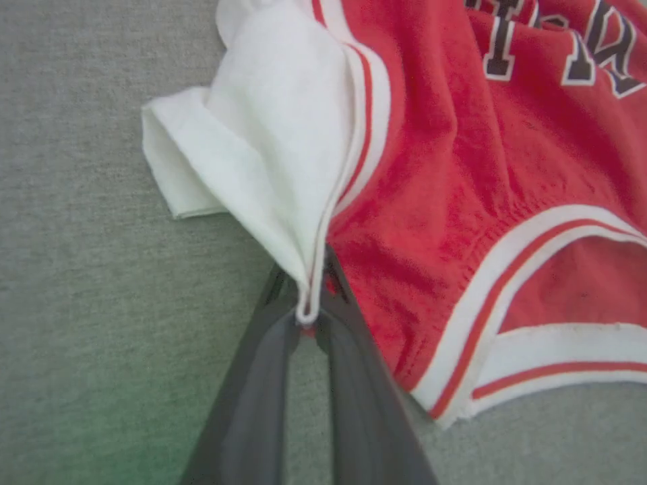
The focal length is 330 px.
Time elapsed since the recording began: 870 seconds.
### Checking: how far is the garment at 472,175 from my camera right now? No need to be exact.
approximately 5 inches

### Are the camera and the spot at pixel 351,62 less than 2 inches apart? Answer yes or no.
no

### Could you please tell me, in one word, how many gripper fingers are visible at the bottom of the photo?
Two

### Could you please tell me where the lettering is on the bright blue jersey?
The jersey is actually red, and its lettering is near the top right of the photo.

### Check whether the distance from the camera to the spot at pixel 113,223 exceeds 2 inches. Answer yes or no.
yes

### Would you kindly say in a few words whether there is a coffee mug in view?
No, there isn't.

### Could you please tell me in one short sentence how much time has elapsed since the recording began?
870 seconds have elapsed since the recording began.

